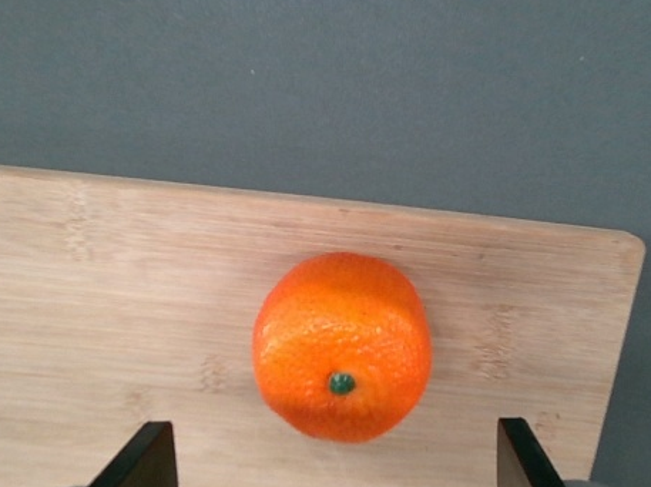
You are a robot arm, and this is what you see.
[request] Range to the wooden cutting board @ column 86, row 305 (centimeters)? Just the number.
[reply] 24.0
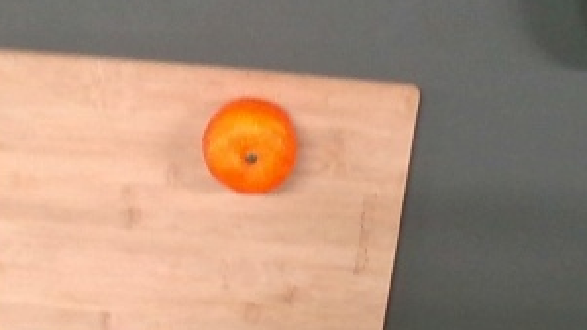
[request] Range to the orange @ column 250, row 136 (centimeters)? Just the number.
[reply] 52.0
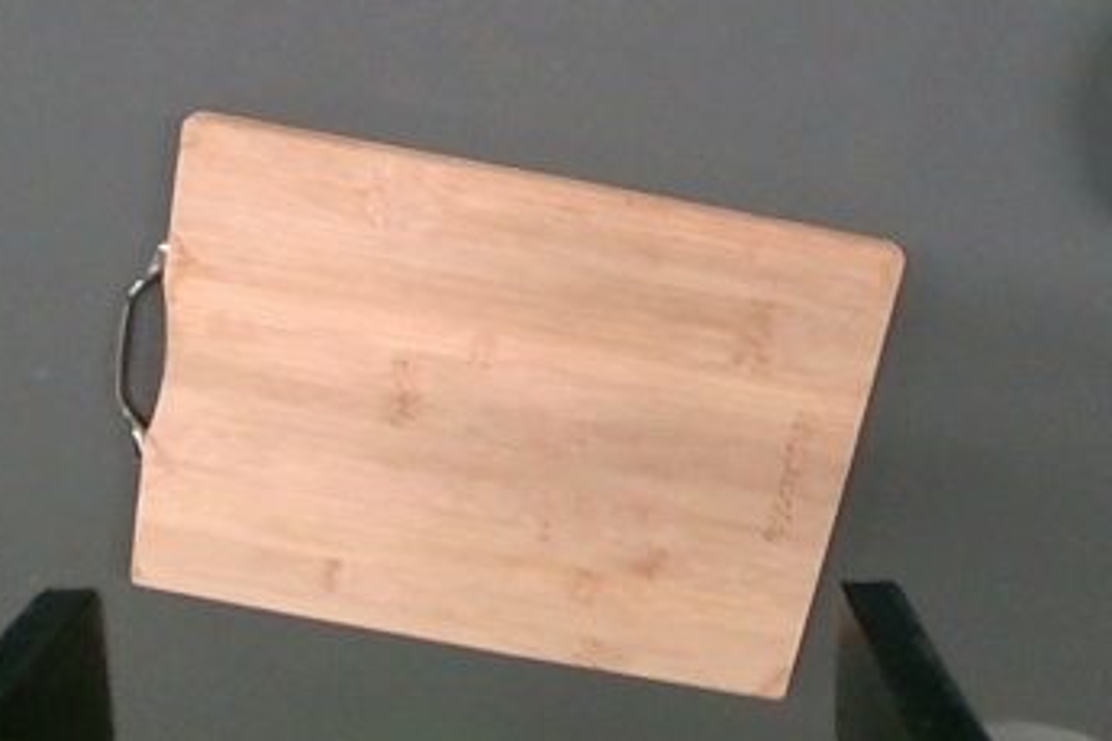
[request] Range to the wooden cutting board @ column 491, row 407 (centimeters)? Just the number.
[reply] 58.5
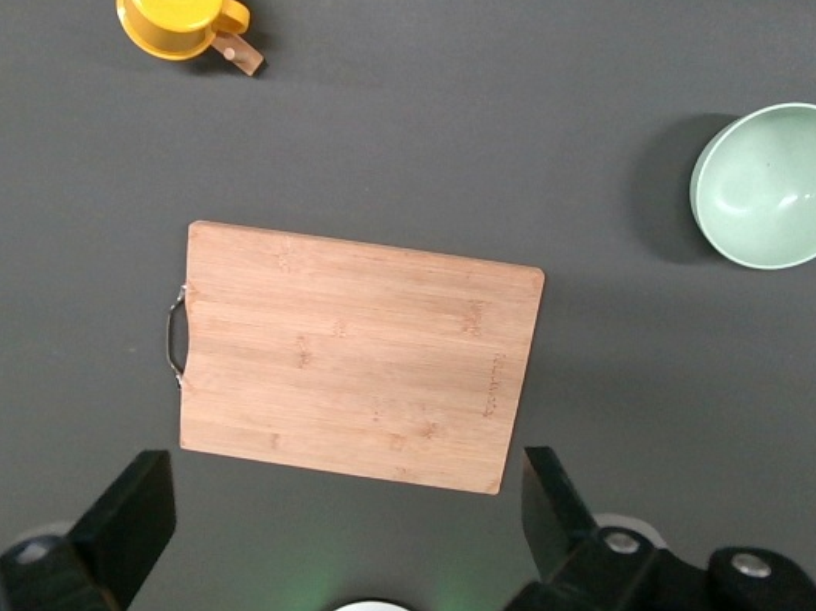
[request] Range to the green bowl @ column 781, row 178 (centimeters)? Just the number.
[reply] 51.9
